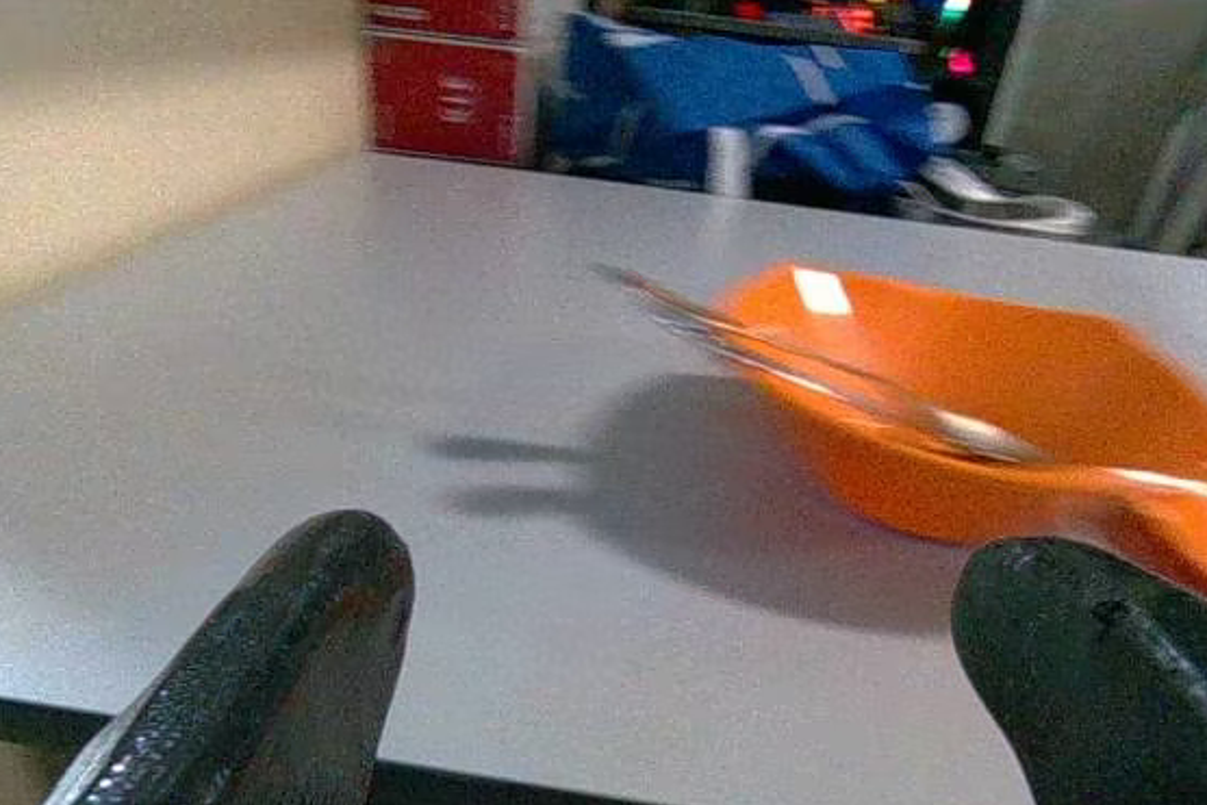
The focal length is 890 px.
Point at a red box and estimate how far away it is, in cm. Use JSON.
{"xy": [450, 96], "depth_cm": 83.0}
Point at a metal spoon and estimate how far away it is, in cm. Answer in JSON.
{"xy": [975, 439], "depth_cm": 33.2}
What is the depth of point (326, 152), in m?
0.776
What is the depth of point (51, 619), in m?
0.243
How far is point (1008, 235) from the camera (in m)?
0.780
